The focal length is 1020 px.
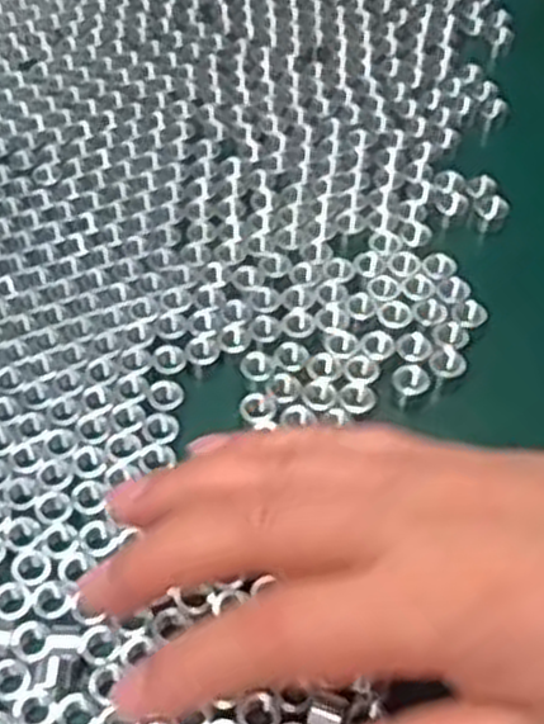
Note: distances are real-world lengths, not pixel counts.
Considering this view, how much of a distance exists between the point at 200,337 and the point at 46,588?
10.6 centimetres

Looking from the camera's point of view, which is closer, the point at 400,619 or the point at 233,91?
the point at 400,619

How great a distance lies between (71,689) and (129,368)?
11.3 centimetres

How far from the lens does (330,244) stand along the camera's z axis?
385 millimetres

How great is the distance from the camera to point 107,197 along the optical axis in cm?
40.1

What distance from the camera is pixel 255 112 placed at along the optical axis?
431 millimetres

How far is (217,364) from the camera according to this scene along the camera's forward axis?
1.158 feet

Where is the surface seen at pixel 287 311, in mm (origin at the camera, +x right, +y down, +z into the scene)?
(5, -18, 365)

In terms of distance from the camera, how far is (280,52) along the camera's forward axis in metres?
0.46

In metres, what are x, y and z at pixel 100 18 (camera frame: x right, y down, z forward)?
(-0.080, -0.161, 0.473)

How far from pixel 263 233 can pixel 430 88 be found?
0.11 metres

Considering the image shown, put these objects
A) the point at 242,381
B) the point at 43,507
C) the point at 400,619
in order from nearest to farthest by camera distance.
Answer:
1. the point at 400,619
2. the point at 43,507
3. the point at 242,381

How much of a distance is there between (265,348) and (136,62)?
6.76 inches

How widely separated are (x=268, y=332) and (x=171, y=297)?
0.04m

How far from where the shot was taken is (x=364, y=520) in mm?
236

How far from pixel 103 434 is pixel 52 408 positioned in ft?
0.07

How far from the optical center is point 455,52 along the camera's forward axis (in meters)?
0.46

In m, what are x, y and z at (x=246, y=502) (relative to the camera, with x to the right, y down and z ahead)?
(-0.006, 0.034, 0.242)

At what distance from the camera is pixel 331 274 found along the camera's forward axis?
1.232 ft

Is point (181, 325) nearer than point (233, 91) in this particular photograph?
Yes

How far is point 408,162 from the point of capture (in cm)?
41.1

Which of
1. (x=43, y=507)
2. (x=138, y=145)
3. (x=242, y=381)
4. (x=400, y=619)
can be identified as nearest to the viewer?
(x=400, y=619)
